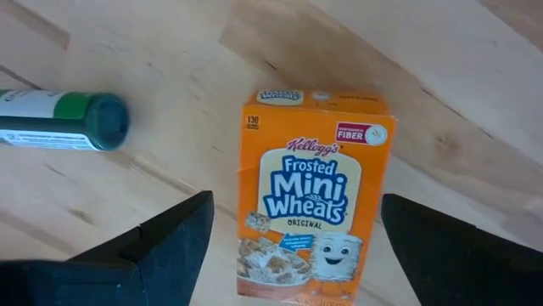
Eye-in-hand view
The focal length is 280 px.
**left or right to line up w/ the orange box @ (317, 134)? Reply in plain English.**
The orange box is positioned to the gripper's right.

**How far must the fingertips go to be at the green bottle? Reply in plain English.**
The gap from the gripper tips to the green bottle is around 14.5 cm.

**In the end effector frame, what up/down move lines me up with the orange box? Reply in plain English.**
Looking through the wrist camera, the vertical separation between the gripper's forward line and the orange box is 2.1 cm up.

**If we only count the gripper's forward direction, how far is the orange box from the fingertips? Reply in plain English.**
Measured along the approach axis, the fingertips are short of the orange box by 2.8 cm.

